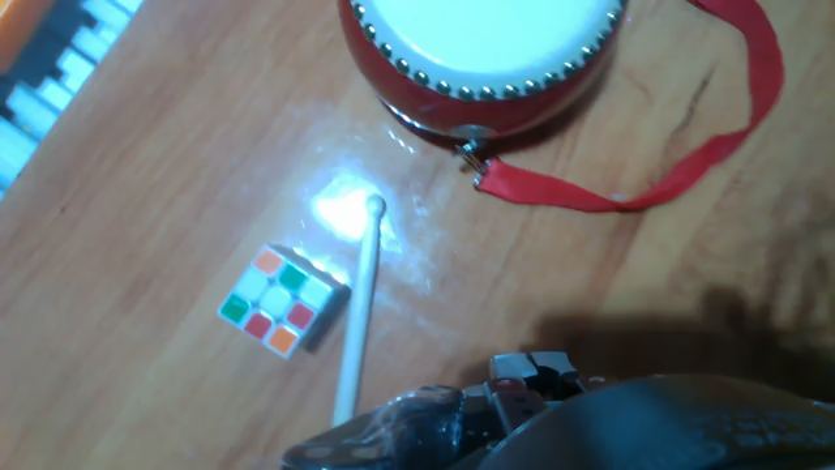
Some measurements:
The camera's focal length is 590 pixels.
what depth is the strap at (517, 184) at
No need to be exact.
~0.45m.

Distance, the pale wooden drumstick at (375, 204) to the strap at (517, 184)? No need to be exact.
~0.11m.

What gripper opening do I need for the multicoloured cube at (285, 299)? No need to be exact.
~0.06m.

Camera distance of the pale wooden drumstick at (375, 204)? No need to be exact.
~0.45m.

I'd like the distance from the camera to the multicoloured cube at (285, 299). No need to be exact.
~0.40m.

